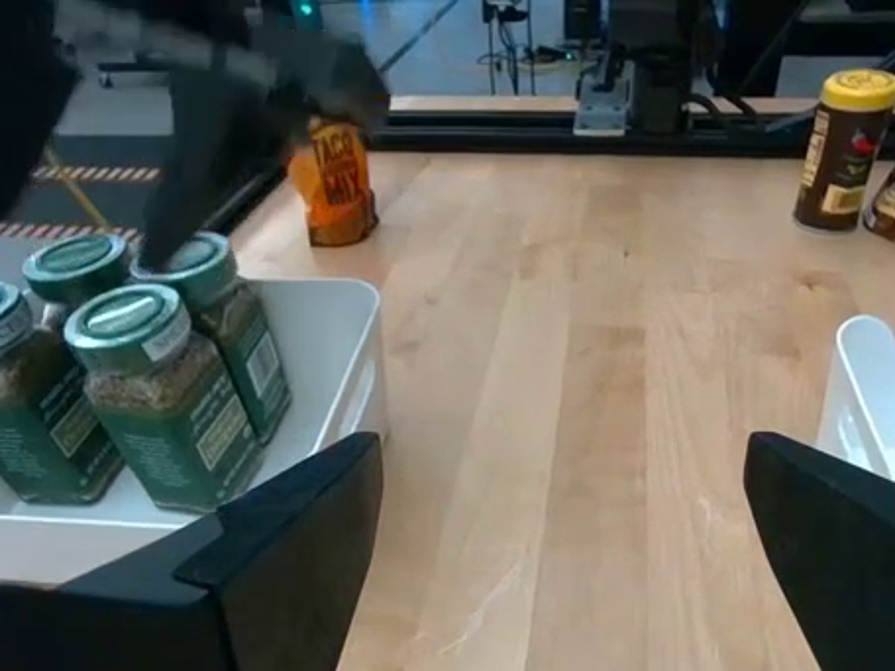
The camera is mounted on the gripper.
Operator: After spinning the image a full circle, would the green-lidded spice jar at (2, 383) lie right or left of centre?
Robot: left
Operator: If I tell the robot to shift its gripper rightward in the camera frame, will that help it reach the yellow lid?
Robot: yes
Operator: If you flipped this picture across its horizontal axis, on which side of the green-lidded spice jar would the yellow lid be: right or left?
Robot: right
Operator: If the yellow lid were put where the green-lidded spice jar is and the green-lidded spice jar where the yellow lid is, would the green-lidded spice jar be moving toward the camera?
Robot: no
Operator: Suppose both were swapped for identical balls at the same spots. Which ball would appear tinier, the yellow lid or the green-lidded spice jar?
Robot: the yellow lid
